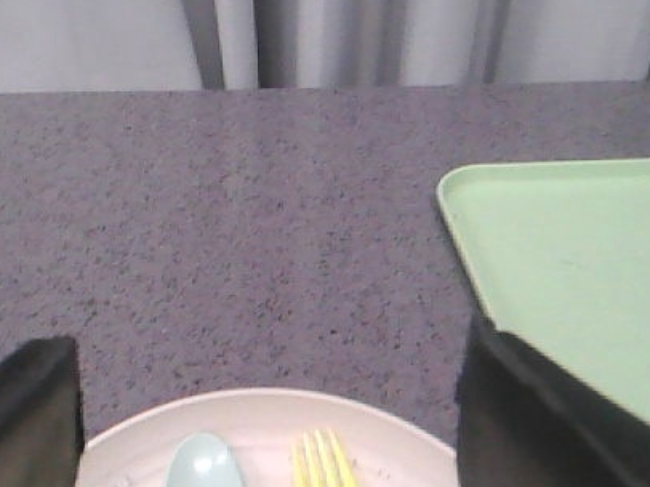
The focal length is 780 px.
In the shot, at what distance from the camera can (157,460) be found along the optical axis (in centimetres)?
31.6

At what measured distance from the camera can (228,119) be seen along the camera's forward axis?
0.562 metres

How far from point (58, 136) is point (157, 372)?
238 millimetres

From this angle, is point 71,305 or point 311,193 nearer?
point 71,305

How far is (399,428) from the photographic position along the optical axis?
1.044ft

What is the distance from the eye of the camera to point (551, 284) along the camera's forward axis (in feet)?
1.384

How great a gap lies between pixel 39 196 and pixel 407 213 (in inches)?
8.89

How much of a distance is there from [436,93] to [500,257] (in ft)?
0.680

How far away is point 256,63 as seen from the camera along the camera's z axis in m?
0.606

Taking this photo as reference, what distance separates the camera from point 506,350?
4.09 inches

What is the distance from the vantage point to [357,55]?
2.064 feet

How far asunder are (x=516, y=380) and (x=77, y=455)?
5.9 centimetres

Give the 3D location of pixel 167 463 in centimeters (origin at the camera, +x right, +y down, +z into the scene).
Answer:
(-6.3, 8.8, 31.6)

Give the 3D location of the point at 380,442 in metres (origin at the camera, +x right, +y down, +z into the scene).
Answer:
(0.022, 0.079, 0.322)

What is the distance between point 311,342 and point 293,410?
6.2cm

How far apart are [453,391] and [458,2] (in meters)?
0.332

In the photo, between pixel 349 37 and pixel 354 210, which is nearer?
pixel 354 210

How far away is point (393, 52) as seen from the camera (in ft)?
2.051

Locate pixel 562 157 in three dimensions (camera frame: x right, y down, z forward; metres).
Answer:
(0.156, -0.057, 0.531)

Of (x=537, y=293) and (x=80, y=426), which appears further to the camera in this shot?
(x=537, y=293)

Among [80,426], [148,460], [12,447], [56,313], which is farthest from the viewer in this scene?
[56,313]

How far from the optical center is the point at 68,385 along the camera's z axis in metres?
0.102

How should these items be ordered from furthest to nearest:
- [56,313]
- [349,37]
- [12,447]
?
[349,37], [56,313], [12,447]
